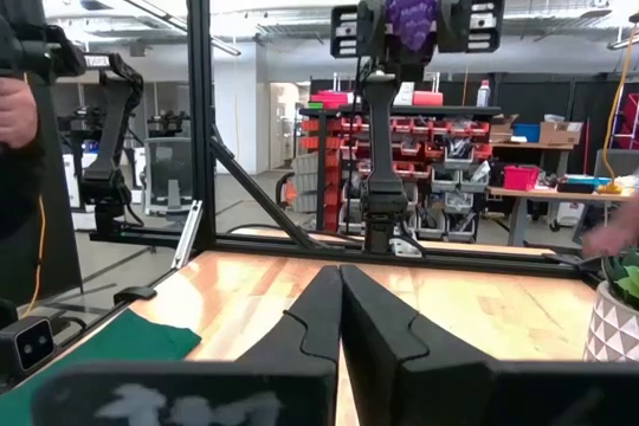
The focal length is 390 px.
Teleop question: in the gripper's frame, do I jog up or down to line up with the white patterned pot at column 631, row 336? In the tool frame, pointing straight at the white patterned pot at column 631, row 336 requires the gripper to move down.
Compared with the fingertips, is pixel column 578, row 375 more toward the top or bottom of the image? Pixel column 578, row 375 is closer to the bottom edge than the fingertips.
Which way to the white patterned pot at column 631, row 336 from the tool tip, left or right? Measured against the claw, the white patterned pot at column 631, row 336 lies right.
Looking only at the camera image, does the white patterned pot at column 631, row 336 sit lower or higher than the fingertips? In the camera image, the white patterned pot at column 631, row 336 appears lower than the fingertips.
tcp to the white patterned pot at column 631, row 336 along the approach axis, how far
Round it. The approach-axis offset between the TCP and the white patterned pot at column 631, row 336 is 0.15 metres.
